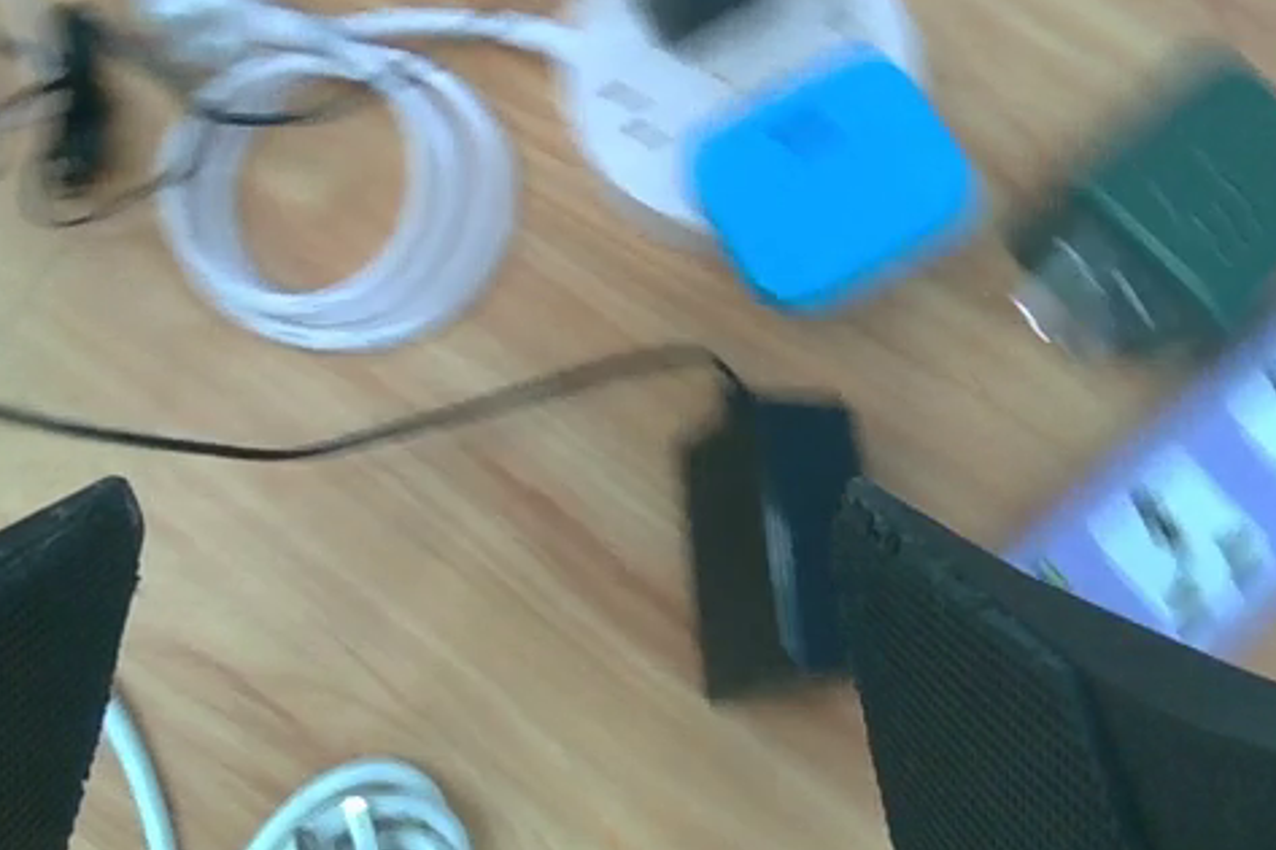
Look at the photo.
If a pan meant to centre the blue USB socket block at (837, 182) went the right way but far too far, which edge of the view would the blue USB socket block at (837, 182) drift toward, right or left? left
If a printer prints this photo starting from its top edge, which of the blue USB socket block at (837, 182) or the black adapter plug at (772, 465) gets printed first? the blue USB socket block
